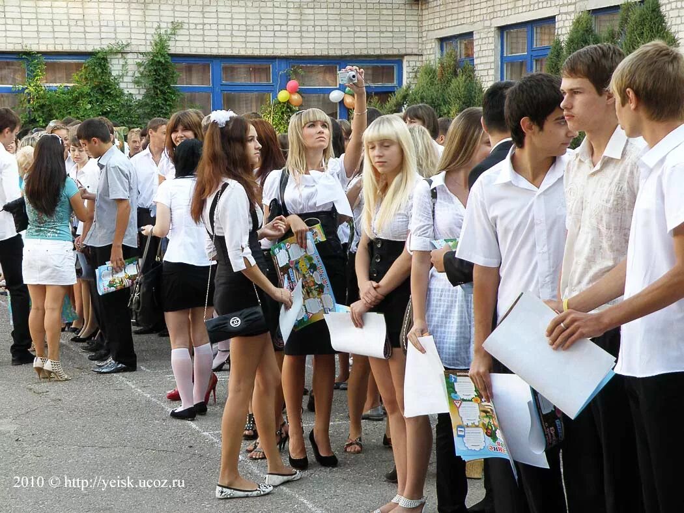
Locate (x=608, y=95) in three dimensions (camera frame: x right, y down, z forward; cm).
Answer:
(92, -55, 315)

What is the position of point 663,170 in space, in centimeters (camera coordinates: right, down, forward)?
(94, -25, 269)

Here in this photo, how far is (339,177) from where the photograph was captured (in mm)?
6824

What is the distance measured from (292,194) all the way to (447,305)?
165 cm

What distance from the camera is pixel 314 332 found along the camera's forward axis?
523 centimetres

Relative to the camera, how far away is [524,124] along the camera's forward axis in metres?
3.33

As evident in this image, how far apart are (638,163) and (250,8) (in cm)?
1851

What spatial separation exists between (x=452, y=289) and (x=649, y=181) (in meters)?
1.46

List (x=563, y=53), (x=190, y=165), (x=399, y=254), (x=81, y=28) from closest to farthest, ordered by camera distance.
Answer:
(x=399, y=254), (x=190, y=165), (x=563, y=53), (x=81, y=28)

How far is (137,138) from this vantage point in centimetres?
1248

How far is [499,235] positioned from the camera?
3.41 meters

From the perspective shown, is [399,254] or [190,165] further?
[190,165]

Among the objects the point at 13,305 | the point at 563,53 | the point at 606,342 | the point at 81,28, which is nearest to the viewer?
the point at 606,342

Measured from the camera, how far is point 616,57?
10.4ft

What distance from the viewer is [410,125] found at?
509 cm

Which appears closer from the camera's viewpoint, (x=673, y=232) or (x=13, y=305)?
(x=673, y=232)

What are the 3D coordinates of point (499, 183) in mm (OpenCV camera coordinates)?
(582, -268, 3379)

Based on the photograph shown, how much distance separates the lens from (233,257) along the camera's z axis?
456 centimetres

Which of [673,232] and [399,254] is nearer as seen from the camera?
[673,232]

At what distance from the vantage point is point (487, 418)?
3348 millimetres

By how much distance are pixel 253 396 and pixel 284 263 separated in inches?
28.9

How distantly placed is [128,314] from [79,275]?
1.58 metres

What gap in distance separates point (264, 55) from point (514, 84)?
17928 mm
